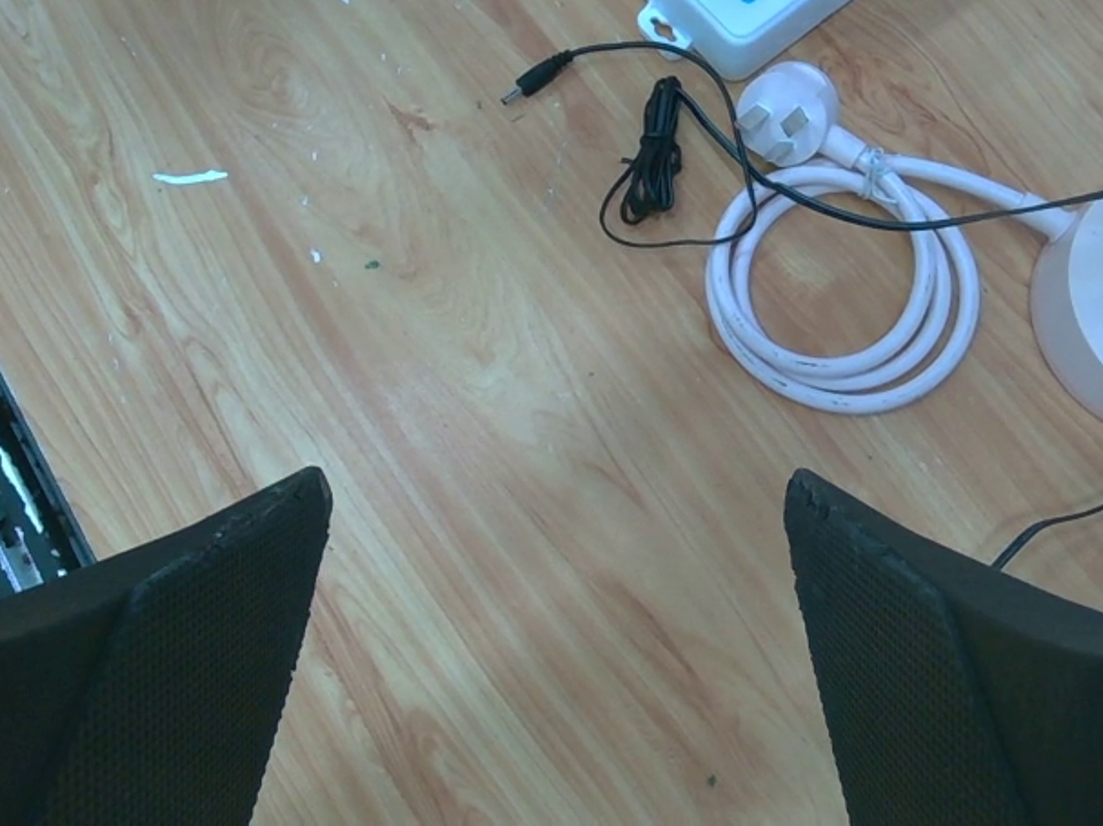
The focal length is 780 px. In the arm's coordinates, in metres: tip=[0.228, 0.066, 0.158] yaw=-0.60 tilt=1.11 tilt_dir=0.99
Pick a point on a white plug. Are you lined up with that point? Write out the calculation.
White plug: pixel (787, 104)
Going straight down, the gripper lands at: (585, 533)
Offset right in the image: about 0.076 m
Offset up in the image: about 0.156 m
Image right, in the arm's axes = (cos(yaw), sin(yaw)) = (cos(-0.60), sin(-0.60)) = (0.825, -0.565)
Image up, in the arm's axes = (-sin(yaw), cos(yaw)) = (0.565, 0.825)
Move = offset right * image right + offset up * image up = 0.076 * (0.825, -0.565) + 0.156 * (0.565, 0.825) = (0.151, 0.086) m
Target = tip + move = (0.228, 0.066) + (0.151, 0.086) = (0.379, 0.152) m
Length of the move = sqrt(0.151^2 + 0.086^2) = 0.174 m
Lined up (within 0.02 m)? 0.174 >= 0.02, so no
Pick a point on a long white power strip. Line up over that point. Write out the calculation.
Long white power strip: pixel (735, 4)
Going straight down, the gripper lands at: (585, 533)
Offset right in the image: about 0.058 m
Offset up in the image: about 0.200 m
Image right, in the arm's axes = (cos(yaw), sin(yaw)) = (cos(-0.60), sin(-0.60)) = (0.825, -0.565)
Image up, in the arm's axes = (-sin(yaw), cos(yaw)) = (0.565, 0.825)
Move = offset right * image right + offset up * image up = 0.058 * (0.825, -0.565) + 0.200 * (0.565, 0.825) = (0.161, 0.132) m
Target = tip + move = (0.228, 0.066) + (0.161, 0.132) = (0.389, 0.198) m
Length of the move = sqrt(0.161^2 + 0.132^2) = 0.208 m
Lined up to begin with (within 0.02 m)? 0.208 >= 0.02, so no
